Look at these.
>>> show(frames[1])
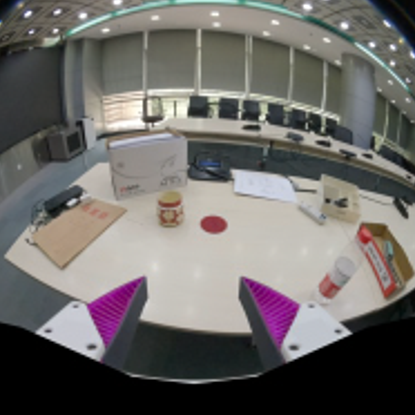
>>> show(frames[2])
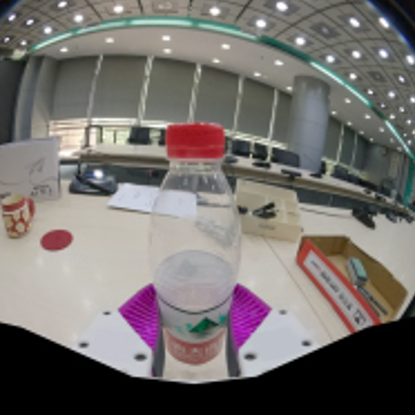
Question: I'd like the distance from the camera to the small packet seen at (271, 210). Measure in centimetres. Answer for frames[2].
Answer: Looks like 52.8 cm.

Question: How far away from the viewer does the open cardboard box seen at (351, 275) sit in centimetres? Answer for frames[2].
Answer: It's roughly 38.7 cm from the lens.

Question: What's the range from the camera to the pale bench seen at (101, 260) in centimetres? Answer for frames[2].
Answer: 34.4 cm from the camera.

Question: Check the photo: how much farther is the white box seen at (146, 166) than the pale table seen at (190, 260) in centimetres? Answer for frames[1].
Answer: It's 19.6 cm deeper.

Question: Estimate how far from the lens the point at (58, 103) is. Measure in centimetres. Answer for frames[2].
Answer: 335.6 cm or so.

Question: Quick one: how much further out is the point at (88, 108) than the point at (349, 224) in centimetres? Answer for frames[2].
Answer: The point at (88, 108) is farther by 294.2 cm.

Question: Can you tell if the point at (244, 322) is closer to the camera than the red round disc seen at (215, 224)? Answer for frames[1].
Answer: yes

